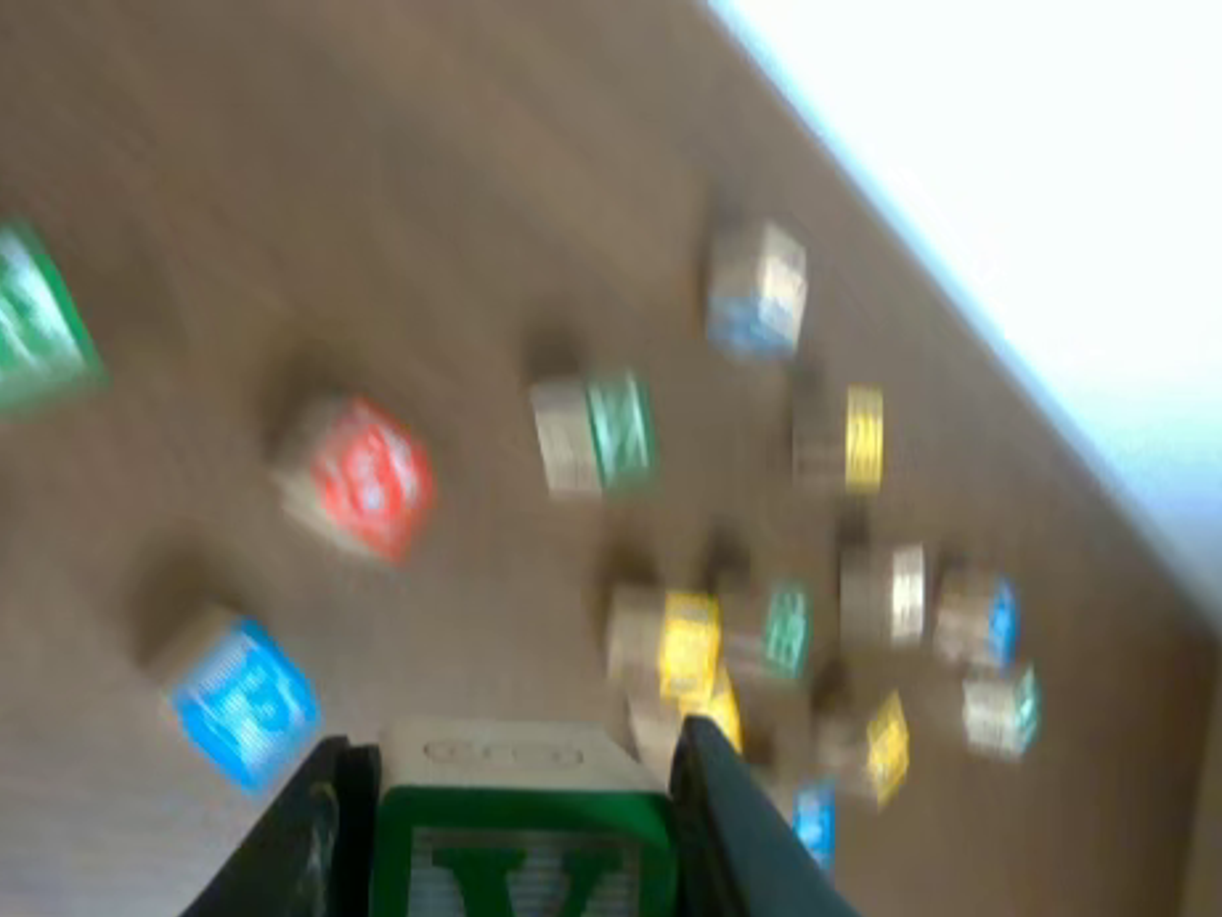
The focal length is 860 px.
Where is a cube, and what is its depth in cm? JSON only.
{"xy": [523, 844], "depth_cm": 7.6}
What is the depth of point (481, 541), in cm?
32.0
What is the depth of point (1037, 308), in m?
0.51
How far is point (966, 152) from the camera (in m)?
0.42
